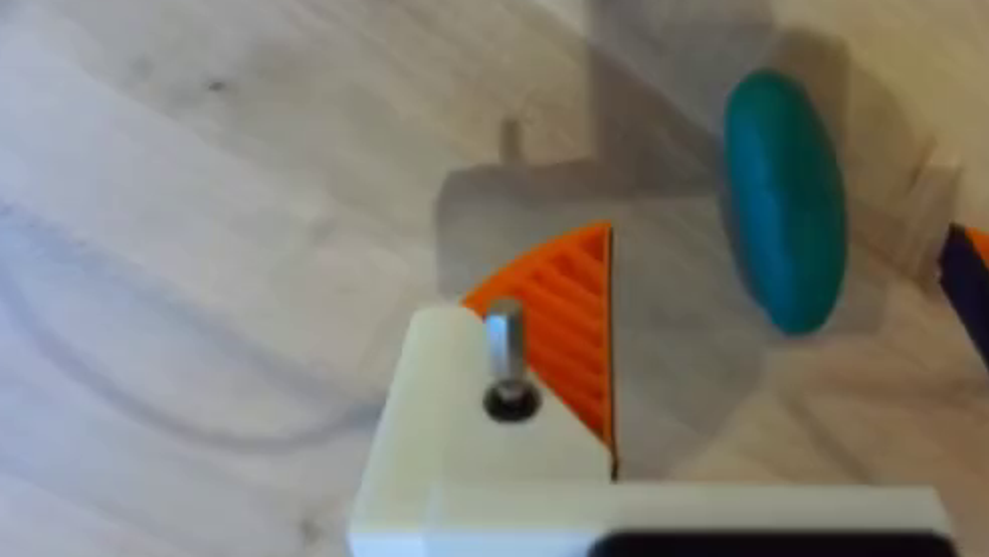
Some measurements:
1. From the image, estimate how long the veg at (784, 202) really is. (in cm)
Roughly 8.7 centimeters at its longest.
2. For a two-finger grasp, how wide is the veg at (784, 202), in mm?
I'd say 34 millimeters.
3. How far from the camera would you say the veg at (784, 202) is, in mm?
225 millimeters or so.
